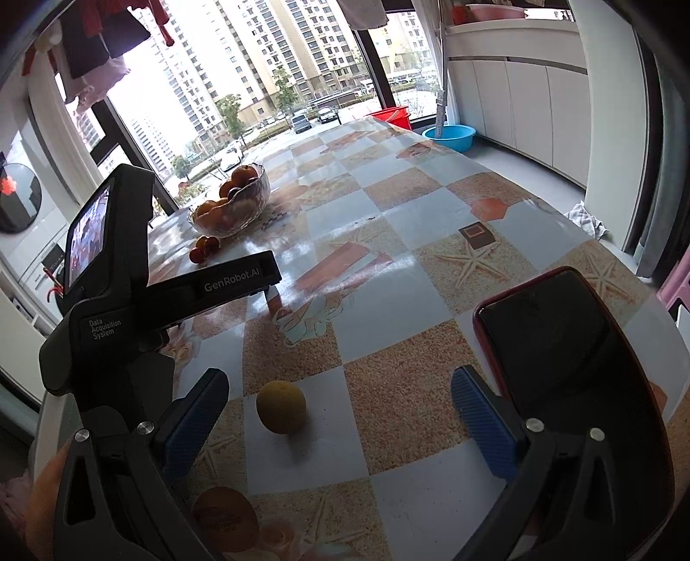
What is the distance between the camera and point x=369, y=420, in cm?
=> About 11.6 cm from the camera.
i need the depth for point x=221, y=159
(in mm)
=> That's 2457 mm.
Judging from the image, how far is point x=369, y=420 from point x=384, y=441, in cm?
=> The distance is about 1.3 cm.
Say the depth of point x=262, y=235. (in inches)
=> It's about 11.1 in away.
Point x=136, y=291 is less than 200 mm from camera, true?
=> Yes
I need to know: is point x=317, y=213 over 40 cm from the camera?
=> No
